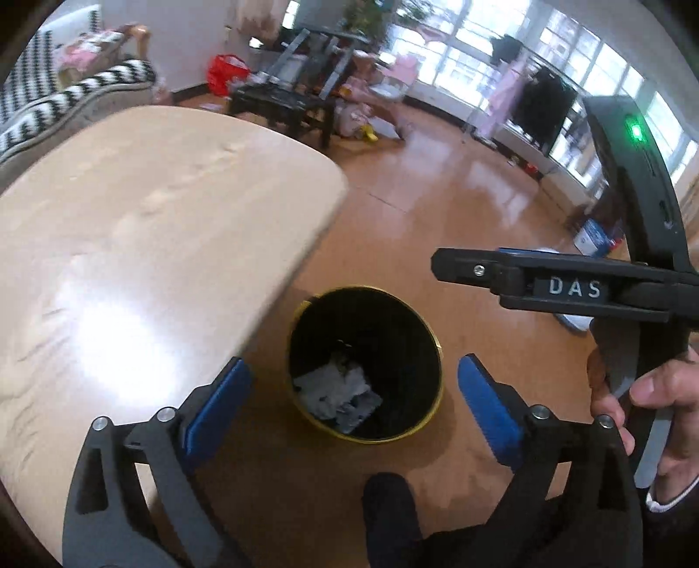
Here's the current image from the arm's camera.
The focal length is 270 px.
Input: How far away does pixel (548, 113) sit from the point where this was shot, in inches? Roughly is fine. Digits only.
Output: 59
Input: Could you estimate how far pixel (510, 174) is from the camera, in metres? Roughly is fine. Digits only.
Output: 2.04
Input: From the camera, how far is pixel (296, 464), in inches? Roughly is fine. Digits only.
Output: 18
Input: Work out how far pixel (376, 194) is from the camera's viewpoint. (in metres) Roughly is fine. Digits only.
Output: 1.09
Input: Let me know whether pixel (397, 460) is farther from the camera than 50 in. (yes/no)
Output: no
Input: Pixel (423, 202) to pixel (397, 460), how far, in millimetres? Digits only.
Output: 1046
